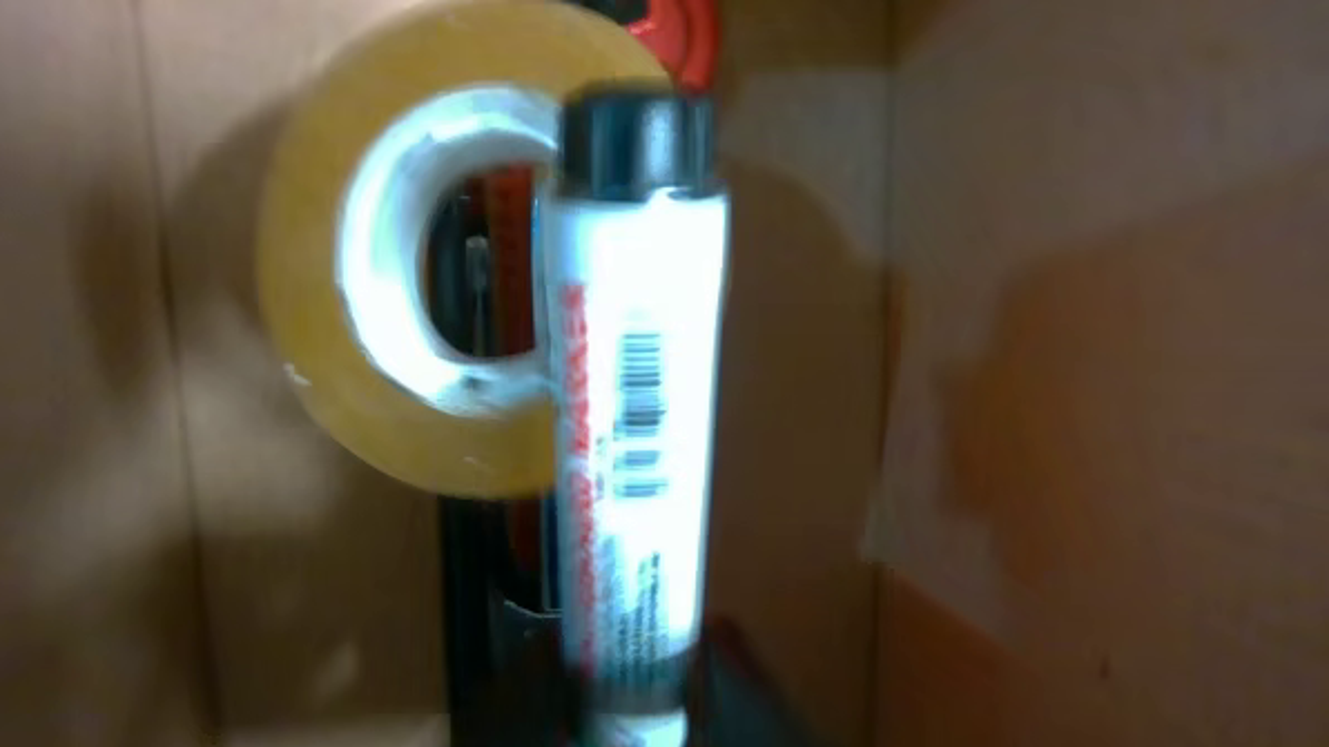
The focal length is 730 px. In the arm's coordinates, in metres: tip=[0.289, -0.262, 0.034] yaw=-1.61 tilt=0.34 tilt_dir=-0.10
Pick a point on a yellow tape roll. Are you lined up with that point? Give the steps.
Yellow tape roll: at (538, 45)
Where the gripper would land: (614, 659)
Gap right in the image ≈ -0.010 m
Gap up in the image ≈ 0.079 m
Image right, in the arm's axes = (cos(yaw), sin(yaw)) = (cos(-1.61), sin(-1.61)) = (-0.039, -0.999)
Image up, in the arm's axes = (-sin(yaw), cos(yaw)) = (0.999, -0.039)
Move = gap right * image right + gap up * image up = -0.010 * (-0.039, -0.999) + 0.079 * (0.999, -0.039) = (0.079, 0.007) m
Target = tip + move = (0.289, -0.262) + (0.079, 0.007) = (0.368, -0.255) m
Distance to move = sqrt(0.079^2 + 0.007^2) = 0.079 m
Lined up (within 0.02 m)? 0.079 >= 0.02, so no
